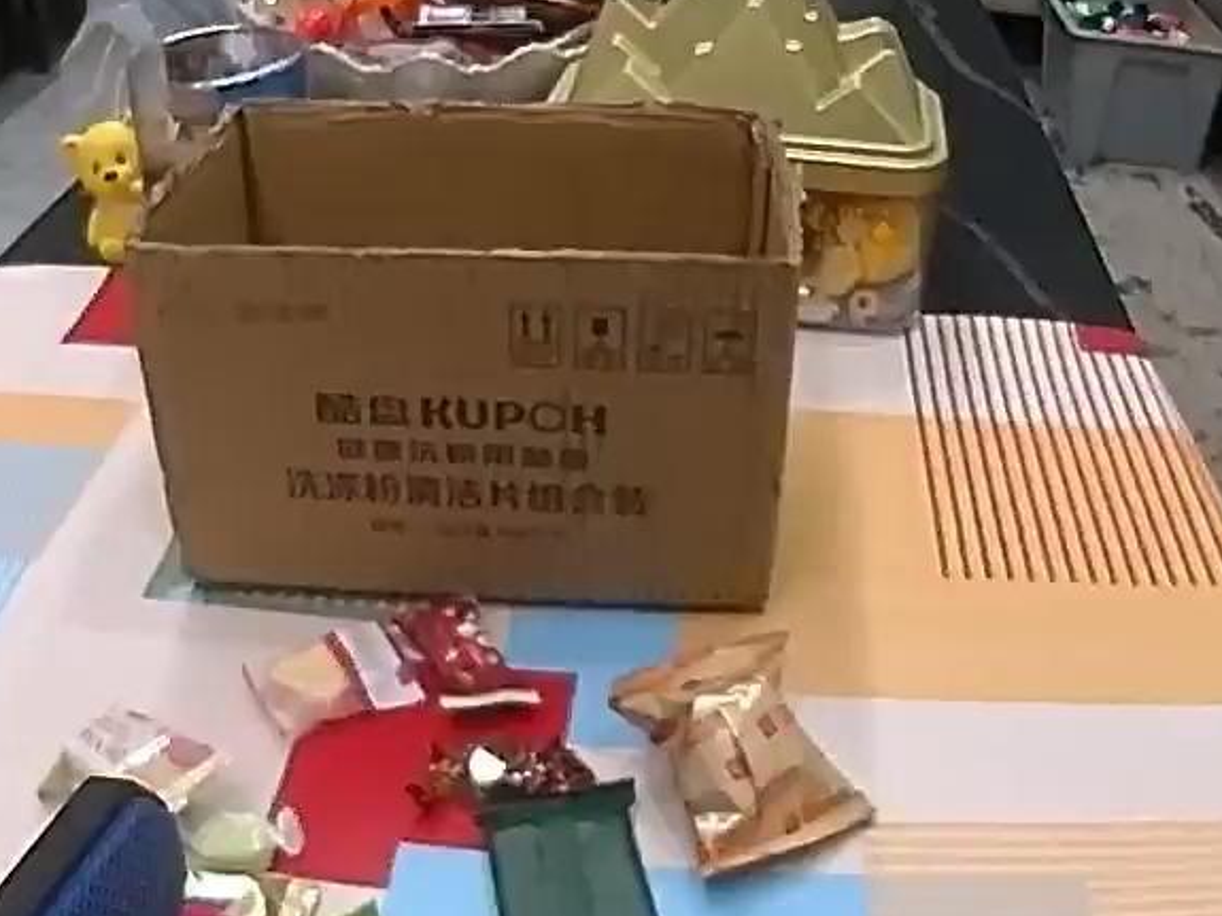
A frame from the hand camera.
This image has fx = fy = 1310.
1. Verify: width of the cardboard box > 570 millimeters?
no
2. Tell me the distance between the cardboard box located at (460, 347) and the dark green packet located at (566, 866).
about 173 millimeters
